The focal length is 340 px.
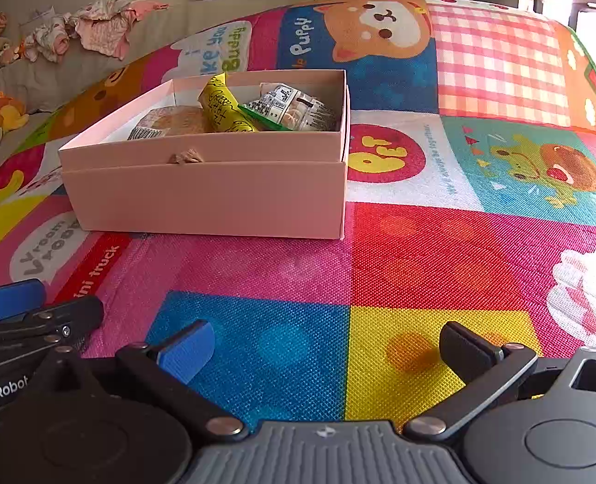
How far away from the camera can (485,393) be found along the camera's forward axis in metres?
0.06

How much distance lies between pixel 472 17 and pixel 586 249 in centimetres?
35.3

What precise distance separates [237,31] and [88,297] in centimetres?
40.4

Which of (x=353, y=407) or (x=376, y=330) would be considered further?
(x=376, y=330)

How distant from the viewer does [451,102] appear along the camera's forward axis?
1.185 ft

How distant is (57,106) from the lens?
109.9cm

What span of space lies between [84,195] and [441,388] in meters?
0.24

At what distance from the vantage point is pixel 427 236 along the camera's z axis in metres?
0.21

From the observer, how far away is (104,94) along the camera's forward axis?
0.43 metres

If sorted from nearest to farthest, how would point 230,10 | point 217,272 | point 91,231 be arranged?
1. point 217,272
2. point 91,231
3. point 230,10

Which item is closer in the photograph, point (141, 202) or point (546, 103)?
point (141, 202)

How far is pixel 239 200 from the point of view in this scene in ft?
0.64

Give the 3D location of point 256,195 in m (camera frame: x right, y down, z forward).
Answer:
(-0.023, -0.026, 0.192)

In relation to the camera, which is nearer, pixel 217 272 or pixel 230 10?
pixel 217 272

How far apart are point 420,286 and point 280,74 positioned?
259 mm

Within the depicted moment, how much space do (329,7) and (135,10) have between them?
90.7 cm

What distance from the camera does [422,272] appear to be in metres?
0.18

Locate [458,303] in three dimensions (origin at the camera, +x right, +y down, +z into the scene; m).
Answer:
(0.083, 0.032, 0.163)

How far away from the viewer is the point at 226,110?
21.8 centimetres

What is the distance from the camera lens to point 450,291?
0.562ft

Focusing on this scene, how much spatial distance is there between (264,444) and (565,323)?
0.581 ft

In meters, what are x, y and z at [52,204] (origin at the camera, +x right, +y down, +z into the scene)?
(-0.236, -0.036, 0.267)

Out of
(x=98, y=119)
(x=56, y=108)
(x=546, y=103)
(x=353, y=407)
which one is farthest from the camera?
(x=56, y=108)
